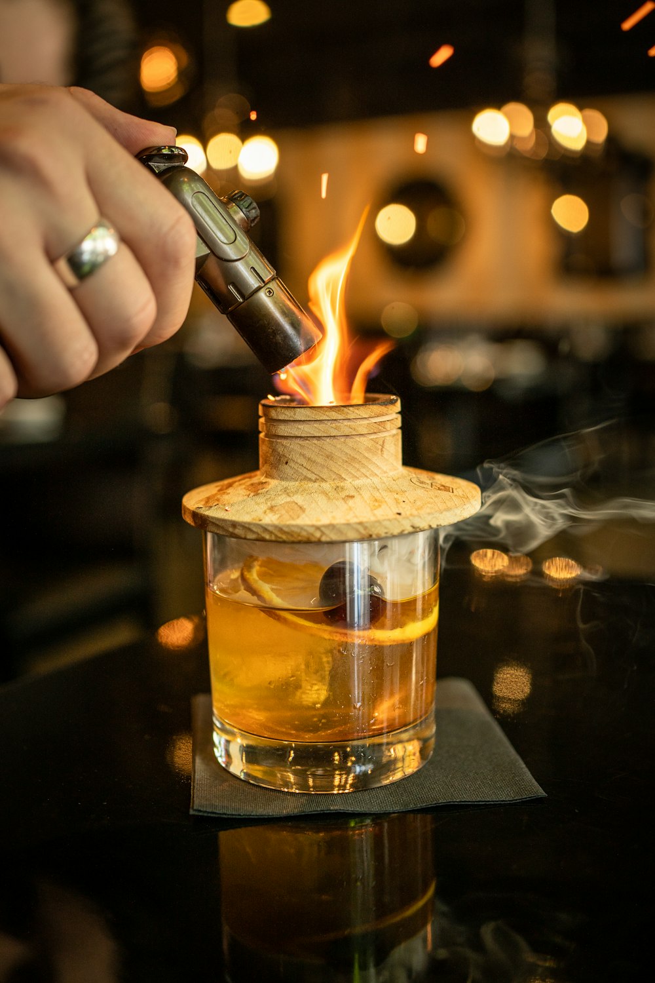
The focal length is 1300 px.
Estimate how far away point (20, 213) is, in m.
0.391
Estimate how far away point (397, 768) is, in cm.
47.3
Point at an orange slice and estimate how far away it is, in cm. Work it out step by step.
Location: (304, 586)
Endpoints: (241, 574), (413, 641)
Size in pixels = √((413 - 241)² + (641 - 574)²) = 185 px
Actual size ≈ 6.5 cm
Distance = focal length × actual size / size in pixels = 1300 × 6.5 / 185 = 45.7 cm
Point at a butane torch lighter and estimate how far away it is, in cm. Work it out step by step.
Location: (236, 265)
Endpoints: (163, 147), (295, 359)
Size in pixels = √((295 - 163)² + (359 - 147)²) = 250 px
Actual size ≈ 9.0 cm
Distance = focal length × actual size / size in pixels = 1300 × 9.0 / 250 = 46.8 cm
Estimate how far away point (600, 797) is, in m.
0.457
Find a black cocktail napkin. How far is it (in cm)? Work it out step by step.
Location: (435, 784)
Endpoints: (194, 786), (517, 757)
Size in pixels = √((517 - 194)² + (786 - 757)²) = 324 px
Actual size ≈ 11.8 cm
Distance = focal length × actual size / size in pixels = 1300 × 11.8 / 324 = 47.3 cm
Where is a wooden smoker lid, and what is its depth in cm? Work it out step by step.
Location: (329, 479)
Endpoints: (185, 497), (470, 481)
Size in pixels = √((470 - 185)² + (497 - 481)²) = 285 px
Actual size ≈ 10.0 cm
Distance = focal length × actual size / size in pixels = 1300 × 10.0 / 285 = 45.6 cm
